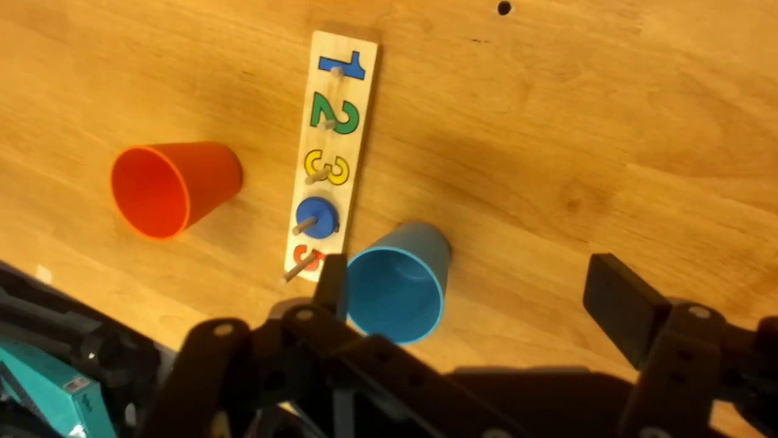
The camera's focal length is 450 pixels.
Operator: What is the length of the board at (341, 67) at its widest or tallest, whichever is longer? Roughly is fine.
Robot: around 22 cm
